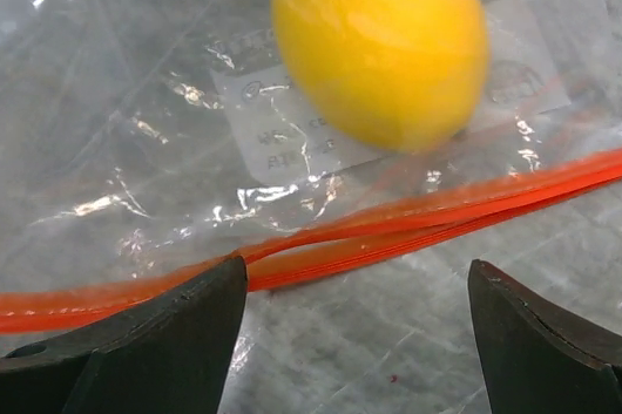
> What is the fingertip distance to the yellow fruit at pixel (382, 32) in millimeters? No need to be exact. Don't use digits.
Seventy-three millimetres
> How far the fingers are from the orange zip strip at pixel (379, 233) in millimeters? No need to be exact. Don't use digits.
Thirty-four millimetres
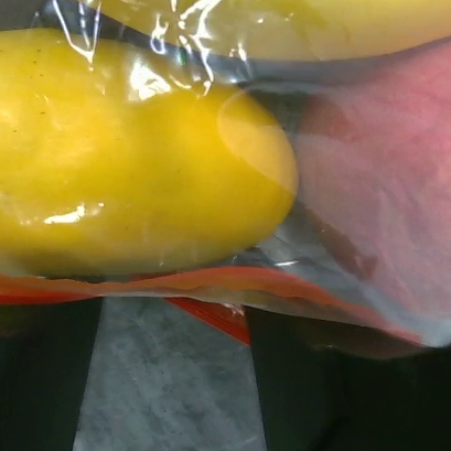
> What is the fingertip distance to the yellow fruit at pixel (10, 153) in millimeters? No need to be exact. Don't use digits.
Sixty-seven millimetres
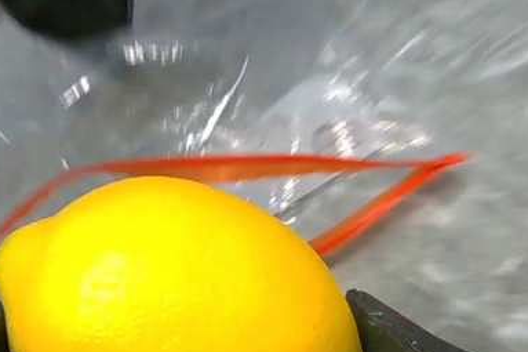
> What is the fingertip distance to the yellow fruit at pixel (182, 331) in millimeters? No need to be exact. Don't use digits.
Fifty millimetres
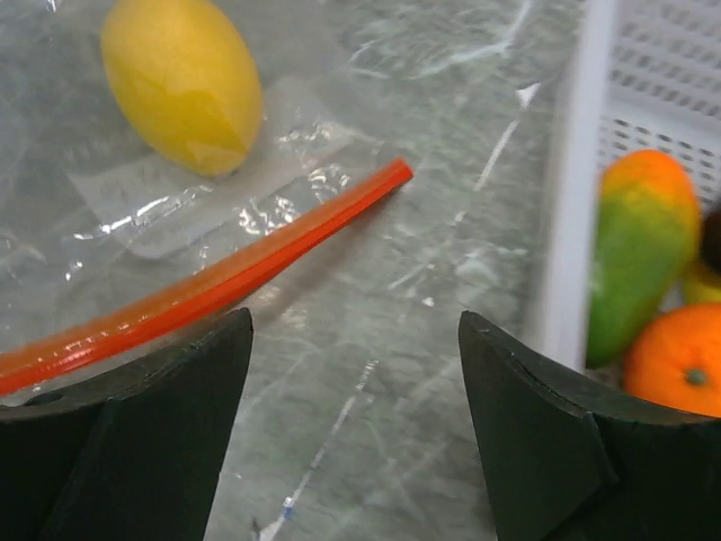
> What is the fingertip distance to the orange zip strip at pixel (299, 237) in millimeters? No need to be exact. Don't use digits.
Eighty-four millimetres
